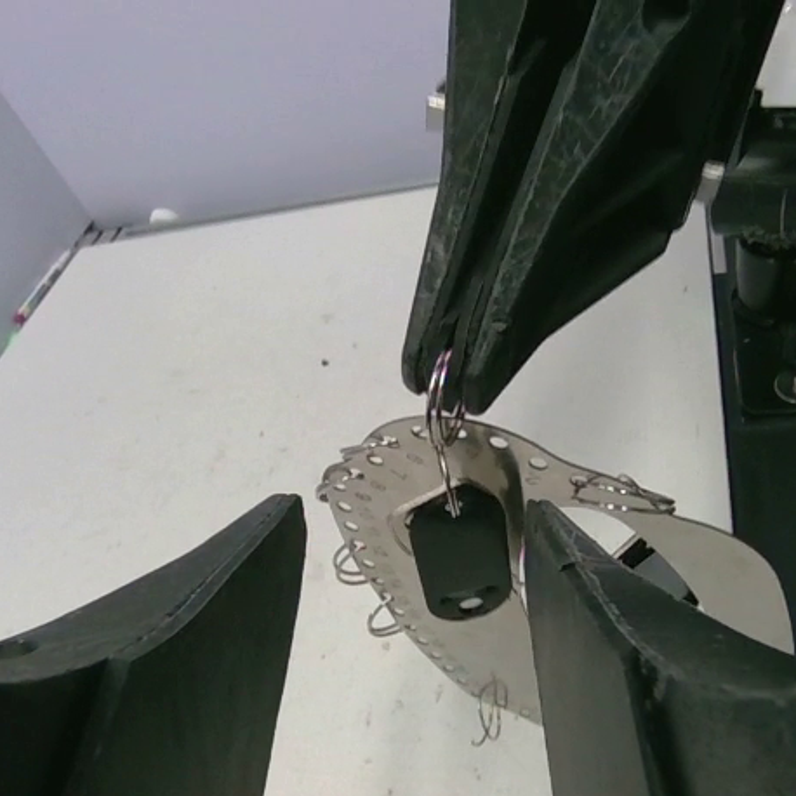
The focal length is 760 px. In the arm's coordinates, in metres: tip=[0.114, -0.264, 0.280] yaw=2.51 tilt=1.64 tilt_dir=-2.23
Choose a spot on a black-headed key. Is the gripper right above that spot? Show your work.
Black-headed key: at (461, 553)
Where the gripper would land: (424, 538)
Gap right in the image: about 0.006 m
Gap up in the image: about -0.002 m
Image right, in the arm's axes = (cos(yaw), sin(yaw)) = (cos(2.51), sin(2.51)) = (-0.807, 0.590)
Image up, in the arm's axes = (-sin(yaw), cos(yaw)) = (-0.590, -0.807)
Move = gap right * image right + gap up * image up = 0.006 * (-0.807, 0.590) + (-0.002) * (-0.590, -0.807) = (-0.004, 0.005) m
Goal = tip + move = (0.114, -0.264) + (-0.004, 0.005) = (0.110, -0.259) m
Length of the move = sqrt((-0.004)^2 + 0.005^2) = 0.006 m
Lined up (within 0.02 m)? 0.006 < 0.02, so yes
